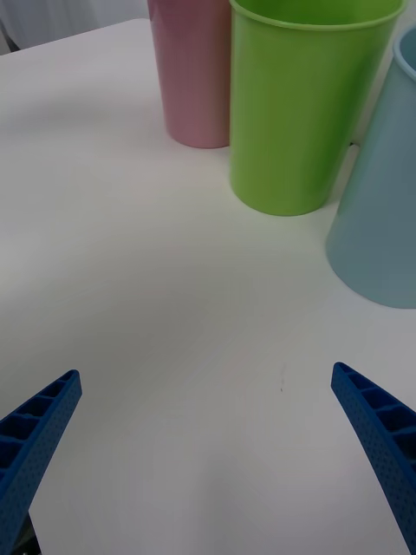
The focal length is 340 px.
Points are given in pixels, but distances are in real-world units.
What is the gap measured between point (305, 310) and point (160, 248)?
18.8 centimetres

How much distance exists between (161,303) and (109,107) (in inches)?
17.43

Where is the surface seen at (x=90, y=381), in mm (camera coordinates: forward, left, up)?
(332, 111, -99)

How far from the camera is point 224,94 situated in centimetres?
47.6

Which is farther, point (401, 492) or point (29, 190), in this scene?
point (29, 190)

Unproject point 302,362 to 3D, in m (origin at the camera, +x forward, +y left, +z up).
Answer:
(0.341, -0.098, -0.082)

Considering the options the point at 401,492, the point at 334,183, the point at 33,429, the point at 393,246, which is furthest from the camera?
the point at 334,183

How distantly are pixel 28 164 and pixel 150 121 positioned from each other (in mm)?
216

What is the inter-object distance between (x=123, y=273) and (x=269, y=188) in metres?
0.207

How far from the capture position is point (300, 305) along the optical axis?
14.87 inches

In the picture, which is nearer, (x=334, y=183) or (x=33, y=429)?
(x=33, y=429)

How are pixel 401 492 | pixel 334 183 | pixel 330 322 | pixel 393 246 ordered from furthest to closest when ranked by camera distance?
pixel 334 183, pixel 330 322, pixel 393 246, pixel 401 492

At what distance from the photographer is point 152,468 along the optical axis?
0.287m

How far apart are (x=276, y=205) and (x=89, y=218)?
0.249 meters

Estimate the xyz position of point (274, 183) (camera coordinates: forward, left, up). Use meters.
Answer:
(0.415, -0.085, 0.118)

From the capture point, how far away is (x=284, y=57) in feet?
0.981

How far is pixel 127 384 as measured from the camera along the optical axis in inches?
12.97

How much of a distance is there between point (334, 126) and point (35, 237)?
380 millimetres

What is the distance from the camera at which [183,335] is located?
0.359 metres

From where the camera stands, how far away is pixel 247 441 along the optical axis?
0.299 metres

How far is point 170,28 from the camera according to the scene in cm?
41.8

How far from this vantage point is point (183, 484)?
281mm

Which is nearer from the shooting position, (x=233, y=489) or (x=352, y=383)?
(x=352, y=383)
